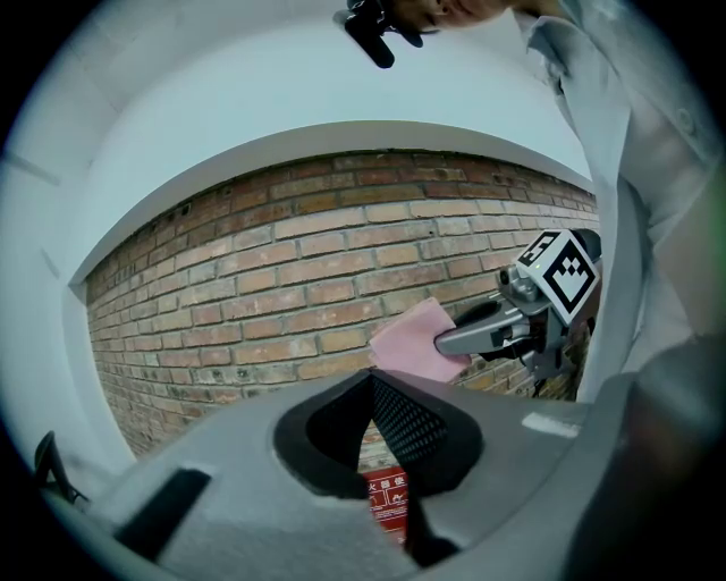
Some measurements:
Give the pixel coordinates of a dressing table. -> I'd need a view that shows the dressing table, and this one doesn't.
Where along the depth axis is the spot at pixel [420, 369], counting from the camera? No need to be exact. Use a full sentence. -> The distance from the camera to the spot at pixel [420, 369] comes out to 0.20 metres.
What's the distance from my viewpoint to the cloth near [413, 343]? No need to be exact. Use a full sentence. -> Along the camera's viewing axis, the cloth near [413, 343] is 0.20 metres out.
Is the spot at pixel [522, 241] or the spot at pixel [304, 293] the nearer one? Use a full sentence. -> In the depth comparison of the spot at pixel [522, 241] and the spot at pixel [304, 293], the closer one is the spot at pixel [304, 293].
